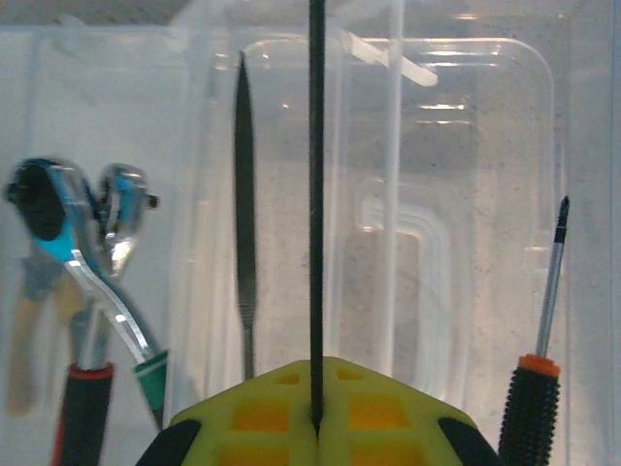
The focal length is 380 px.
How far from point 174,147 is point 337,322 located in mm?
154

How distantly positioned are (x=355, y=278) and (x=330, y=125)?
3.83 inches

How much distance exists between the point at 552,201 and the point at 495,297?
0.068 metres

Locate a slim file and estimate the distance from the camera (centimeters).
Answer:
(245, 223), 12.5 centimeters

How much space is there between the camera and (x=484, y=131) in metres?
0.234

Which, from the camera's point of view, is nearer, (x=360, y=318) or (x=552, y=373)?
(x=552, y=373)

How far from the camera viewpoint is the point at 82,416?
0.496 ft

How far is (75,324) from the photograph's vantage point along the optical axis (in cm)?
23.8

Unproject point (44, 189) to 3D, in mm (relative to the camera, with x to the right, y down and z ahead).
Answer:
(-97, -17, 136)

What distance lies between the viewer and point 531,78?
23.4 centimetres

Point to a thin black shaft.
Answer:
(315, 195)

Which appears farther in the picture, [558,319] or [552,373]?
[558,319]

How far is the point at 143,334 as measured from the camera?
0.491 feet

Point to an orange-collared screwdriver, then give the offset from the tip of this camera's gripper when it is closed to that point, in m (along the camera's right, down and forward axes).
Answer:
(541, 374), offset (0.066, 0.005, 0.017)

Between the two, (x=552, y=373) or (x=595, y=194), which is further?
(x=595, y=194)

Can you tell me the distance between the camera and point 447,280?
0.228m

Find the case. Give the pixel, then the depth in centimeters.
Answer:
[466, 146], 23.4 centimeters

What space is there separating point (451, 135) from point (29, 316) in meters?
0.291

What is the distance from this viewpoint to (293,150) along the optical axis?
9.54 inches

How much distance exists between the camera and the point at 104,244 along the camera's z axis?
0.480ft

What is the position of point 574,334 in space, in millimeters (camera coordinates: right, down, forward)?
(155, 58, 222)
